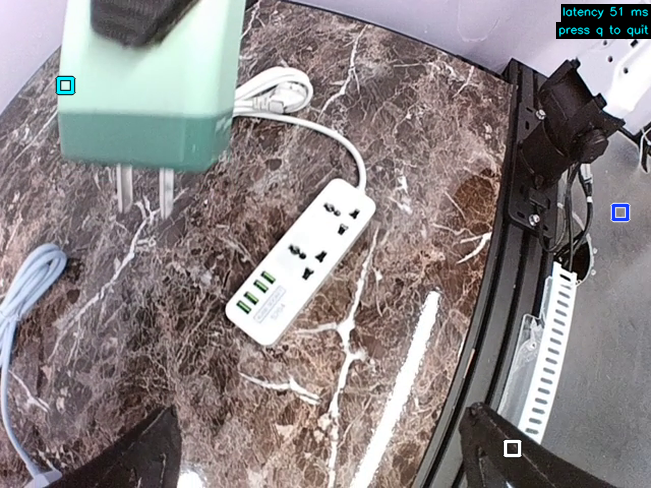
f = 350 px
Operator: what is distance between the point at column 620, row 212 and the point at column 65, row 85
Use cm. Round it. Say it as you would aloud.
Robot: Fifty-eight centimetres.
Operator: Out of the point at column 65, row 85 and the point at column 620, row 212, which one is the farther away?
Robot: The point at column 620, row 212.
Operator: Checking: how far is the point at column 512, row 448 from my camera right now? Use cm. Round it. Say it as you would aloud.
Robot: Six centimetres.
